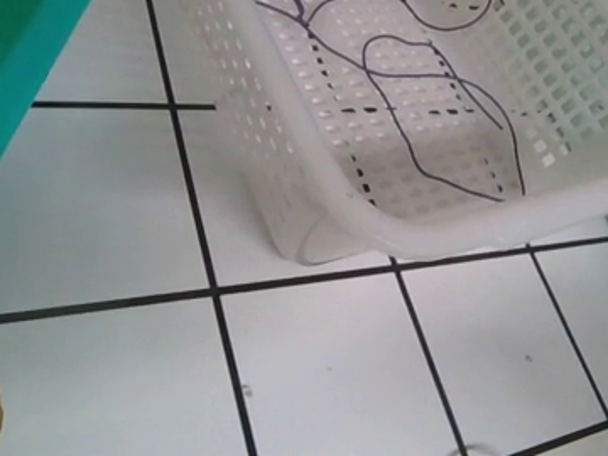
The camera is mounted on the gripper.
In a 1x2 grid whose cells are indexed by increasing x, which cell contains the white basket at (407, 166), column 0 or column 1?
column 1

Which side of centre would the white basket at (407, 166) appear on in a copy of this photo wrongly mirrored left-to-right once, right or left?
left

